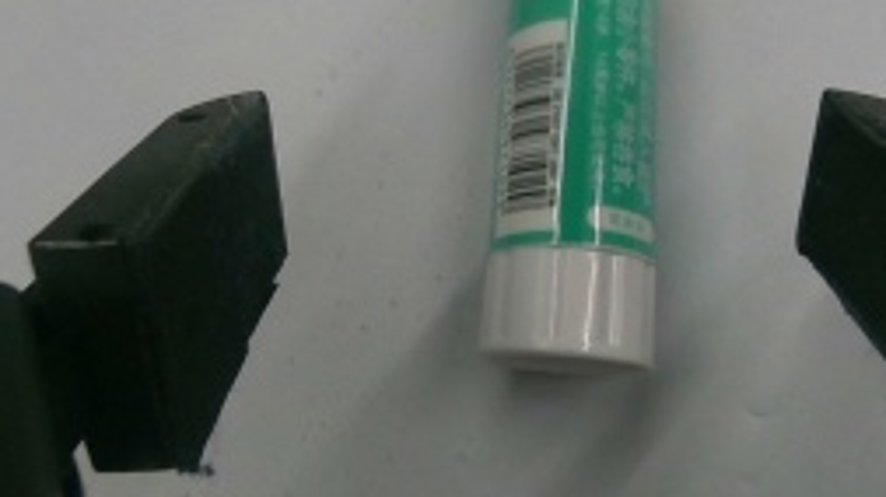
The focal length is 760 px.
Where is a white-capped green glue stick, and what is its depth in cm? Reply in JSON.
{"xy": [569, 285], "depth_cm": 10.1}
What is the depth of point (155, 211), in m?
0.076
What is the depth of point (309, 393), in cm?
12.5
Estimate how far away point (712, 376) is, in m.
0.118
